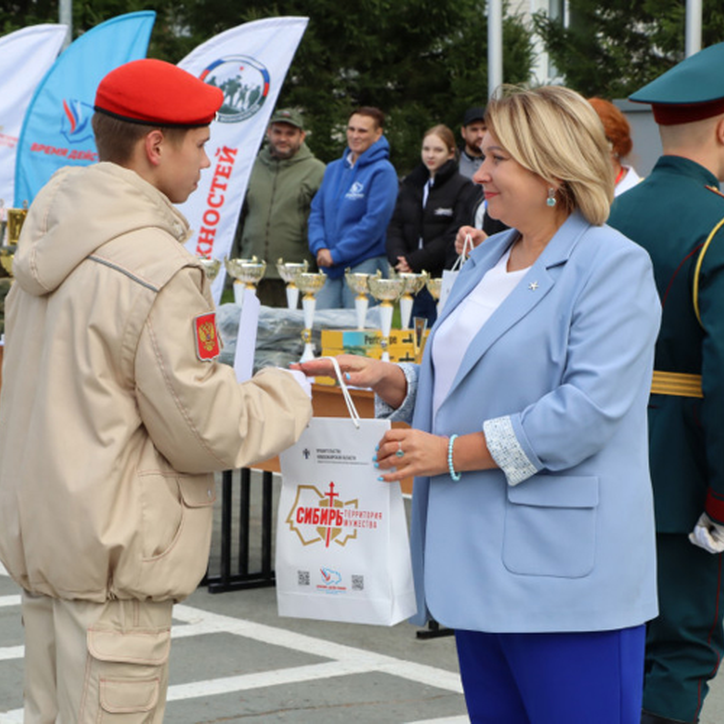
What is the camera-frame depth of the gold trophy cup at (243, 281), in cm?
675.0
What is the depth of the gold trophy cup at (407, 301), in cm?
643.8
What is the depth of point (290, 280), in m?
6.637
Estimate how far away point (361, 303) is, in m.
6.340
